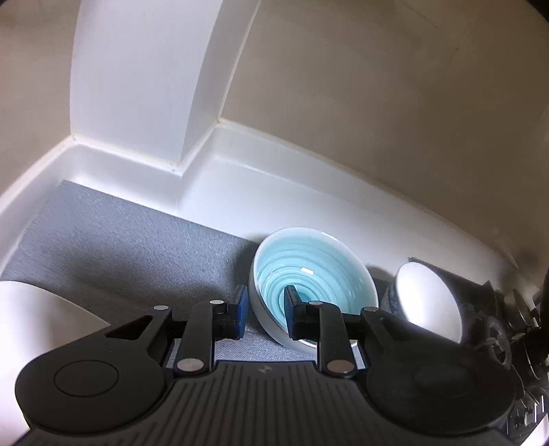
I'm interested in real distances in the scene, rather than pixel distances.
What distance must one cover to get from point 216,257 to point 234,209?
0.278ft

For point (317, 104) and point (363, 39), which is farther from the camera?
point (317, 104)

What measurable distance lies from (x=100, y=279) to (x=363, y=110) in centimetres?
36.3

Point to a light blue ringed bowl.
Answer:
(314, 289)

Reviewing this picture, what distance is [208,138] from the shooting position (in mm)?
299

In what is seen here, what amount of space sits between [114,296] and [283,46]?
12.93 inches

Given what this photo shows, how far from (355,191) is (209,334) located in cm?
36.0

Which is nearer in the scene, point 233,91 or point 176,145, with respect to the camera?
point 176,145

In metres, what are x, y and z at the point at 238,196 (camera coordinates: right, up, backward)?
(-0.037, 0.044, -0.322)

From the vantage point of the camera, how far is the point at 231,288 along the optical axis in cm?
22.2

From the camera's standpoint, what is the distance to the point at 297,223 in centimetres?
32.6

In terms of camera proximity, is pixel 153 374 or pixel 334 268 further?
pixel 334 268

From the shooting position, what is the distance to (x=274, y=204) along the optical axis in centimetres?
33.5

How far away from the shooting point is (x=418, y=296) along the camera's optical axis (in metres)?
0.242

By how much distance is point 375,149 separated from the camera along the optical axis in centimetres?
34.8

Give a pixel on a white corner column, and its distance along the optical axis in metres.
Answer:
(144, 85), 0.177 metres

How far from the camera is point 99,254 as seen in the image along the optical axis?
18.6cm

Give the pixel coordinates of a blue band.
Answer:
(427, 301)

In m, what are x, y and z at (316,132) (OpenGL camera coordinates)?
(0.068, 0.140, -0.341)

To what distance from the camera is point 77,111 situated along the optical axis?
0.614 feet
